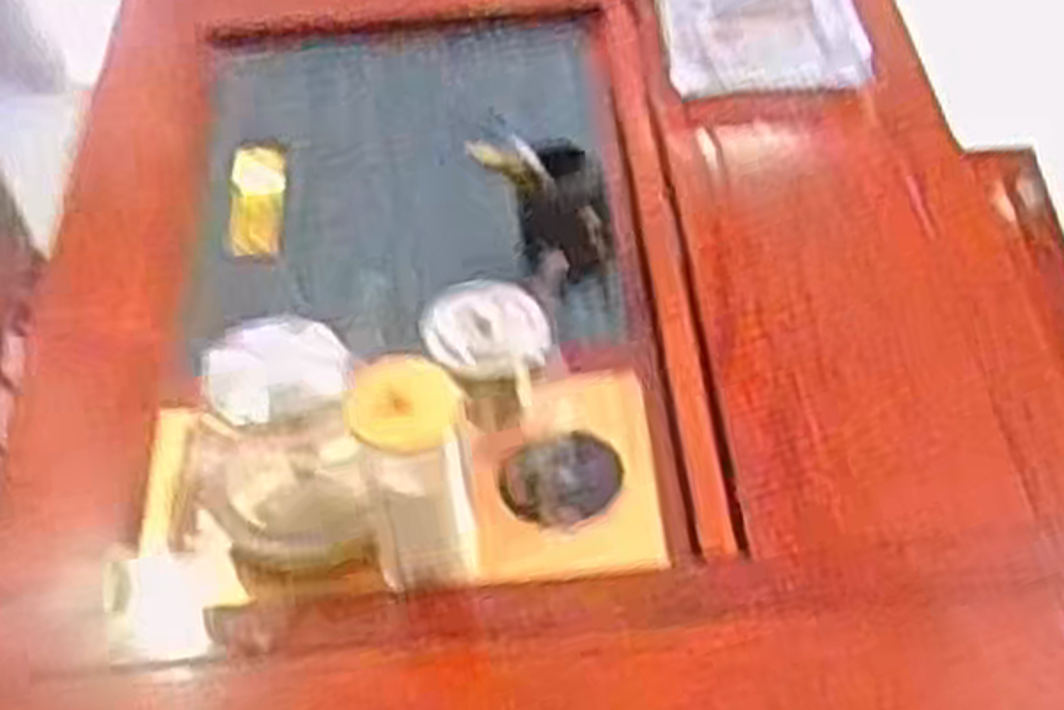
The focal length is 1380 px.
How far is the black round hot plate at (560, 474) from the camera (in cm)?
104.0
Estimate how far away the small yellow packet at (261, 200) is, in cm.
130.8
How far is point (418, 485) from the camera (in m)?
0.874
